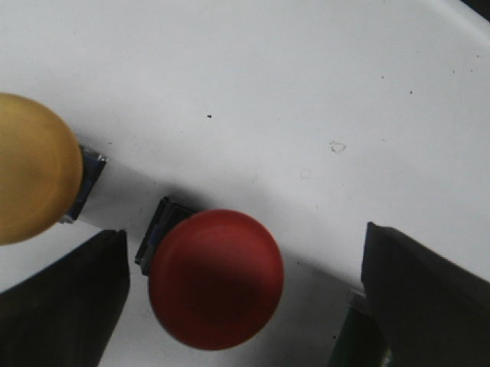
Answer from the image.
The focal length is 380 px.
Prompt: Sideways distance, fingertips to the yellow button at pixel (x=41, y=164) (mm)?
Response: Left 51 mm.

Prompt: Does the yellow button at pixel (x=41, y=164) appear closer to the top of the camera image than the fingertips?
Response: Yes.

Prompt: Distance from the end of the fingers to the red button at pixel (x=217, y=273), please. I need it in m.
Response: 0.014 m.

